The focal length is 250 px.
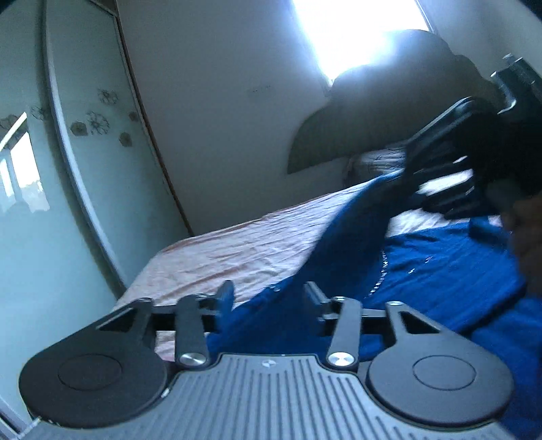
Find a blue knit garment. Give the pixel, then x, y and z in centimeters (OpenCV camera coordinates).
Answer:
(440,270), at (21.1, 5.3, 25.2)

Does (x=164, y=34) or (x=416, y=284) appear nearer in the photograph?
(x=416, y=284)

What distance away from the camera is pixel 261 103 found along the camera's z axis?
138.0cm

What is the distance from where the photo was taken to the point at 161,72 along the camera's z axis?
50.79 inches

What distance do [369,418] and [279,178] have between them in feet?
5.004

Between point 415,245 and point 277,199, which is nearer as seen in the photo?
point 415,245

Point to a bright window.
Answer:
[356,30]

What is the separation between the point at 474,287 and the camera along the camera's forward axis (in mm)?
199

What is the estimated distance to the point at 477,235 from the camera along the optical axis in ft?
0.862

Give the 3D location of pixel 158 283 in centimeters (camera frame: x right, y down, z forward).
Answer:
(-24.8, 12.6, 52.1)

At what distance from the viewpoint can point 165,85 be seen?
1.323 m

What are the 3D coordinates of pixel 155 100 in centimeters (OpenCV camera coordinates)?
(-72.2, -82.0, 135.1)

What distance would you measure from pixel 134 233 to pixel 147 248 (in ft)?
0.353

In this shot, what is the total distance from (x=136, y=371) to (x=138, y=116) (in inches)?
65.09

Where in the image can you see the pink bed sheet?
[236, 250]

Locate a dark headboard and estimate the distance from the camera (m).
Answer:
(356,135), 1.411 m

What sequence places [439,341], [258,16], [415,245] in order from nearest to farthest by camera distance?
[439,341] < [415,245] < [258,16]

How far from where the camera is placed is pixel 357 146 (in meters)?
1.433

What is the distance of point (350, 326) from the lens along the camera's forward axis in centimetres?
7.6

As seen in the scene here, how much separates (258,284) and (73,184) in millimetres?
819

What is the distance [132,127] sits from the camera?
4.025ft
